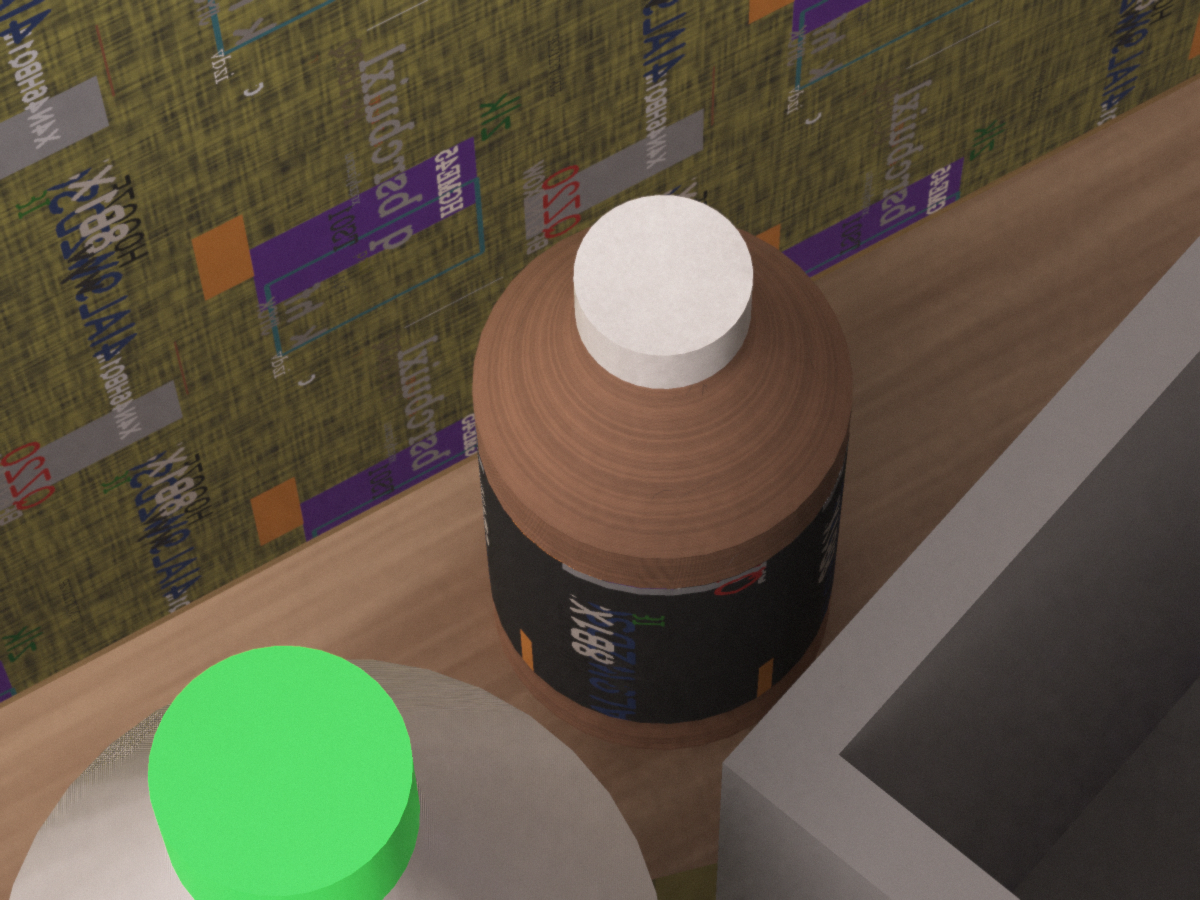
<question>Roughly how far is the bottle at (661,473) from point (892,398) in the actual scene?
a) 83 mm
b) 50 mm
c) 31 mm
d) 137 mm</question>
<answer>d</answer>
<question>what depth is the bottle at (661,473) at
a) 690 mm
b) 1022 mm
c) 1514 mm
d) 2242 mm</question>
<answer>a</answer>
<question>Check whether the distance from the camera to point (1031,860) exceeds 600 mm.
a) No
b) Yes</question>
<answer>b</answer>
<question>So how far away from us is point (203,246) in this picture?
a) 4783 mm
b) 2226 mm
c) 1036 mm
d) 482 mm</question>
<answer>c</answer>
